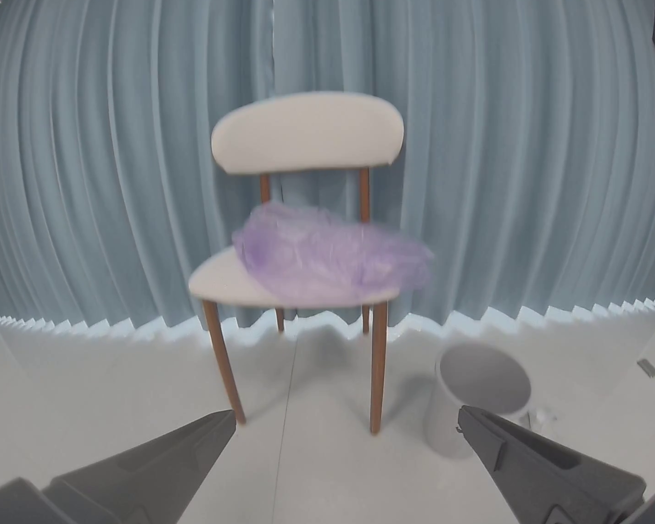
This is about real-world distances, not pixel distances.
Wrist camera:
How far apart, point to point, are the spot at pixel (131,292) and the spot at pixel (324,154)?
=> Straight line: 95.7 centimeters.
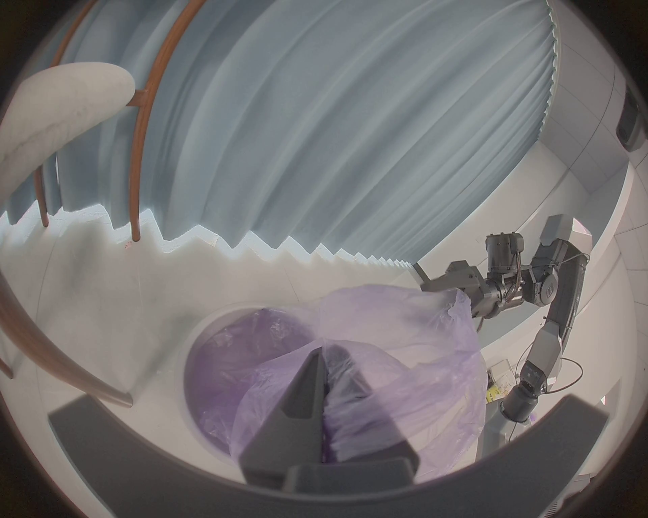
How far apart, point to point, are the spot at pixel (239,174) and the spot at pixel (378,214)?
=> Straight line: 72.4 centimeters.
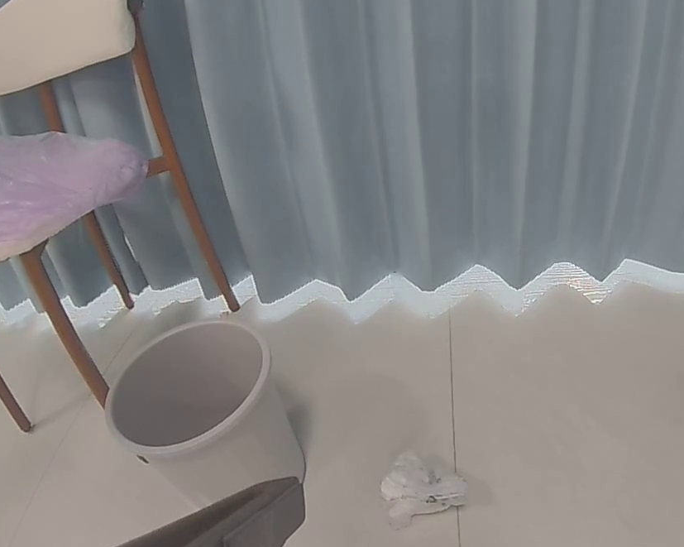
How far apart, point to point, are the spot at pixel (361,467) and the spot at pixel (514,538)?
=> Straight line: 25.7 centimeters.
